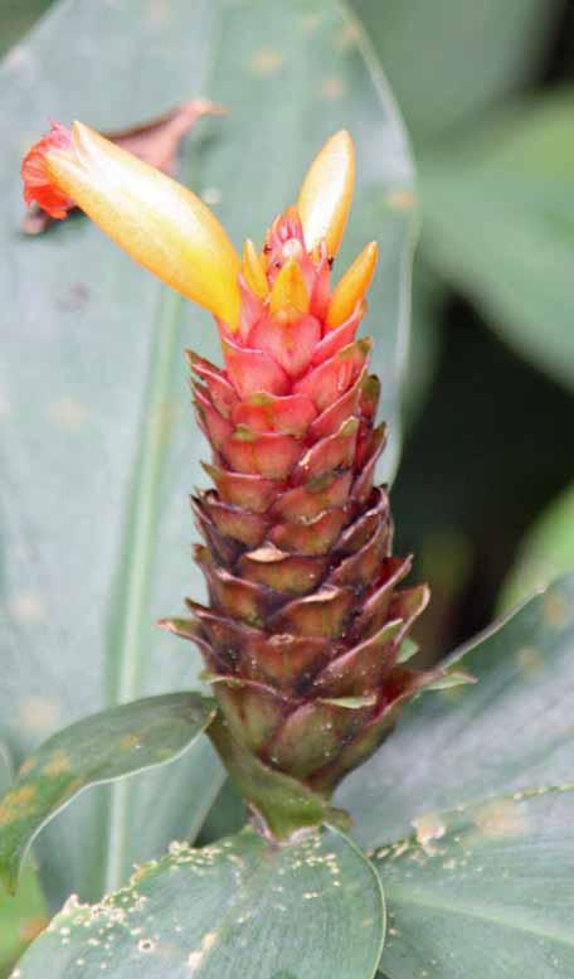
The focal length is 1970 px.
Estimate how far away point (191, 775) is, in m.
0.410
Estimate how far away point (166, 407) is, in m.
0.442
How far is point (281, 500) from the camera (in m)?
0.326
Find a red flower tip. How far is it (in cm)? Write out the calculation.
Position in the image: (42, 175)
Edges: (47, 213), (50, 120)
Size in pixels = √((50 − 47)² + (213 − 120)²) = 93 px
Real size ≈ 1.6 cm
Distance = focal length × real size ÷ size in pixels = 1970 × 1.6 ÷ 93 = 33.9 cm
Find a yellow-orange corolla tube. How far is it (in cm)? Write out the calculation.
Position in the image: (151, 221)
Edges: (71, 148), (239, 299)
Size in pixels = √((239 − 71)² + (299 − 148)²) = 226 px
Real size ≈ 3.7 cm
Distance = focal length × real size ÷ size in pixels = 1970 × 3.7 ÷ 226 = 32.3 cm
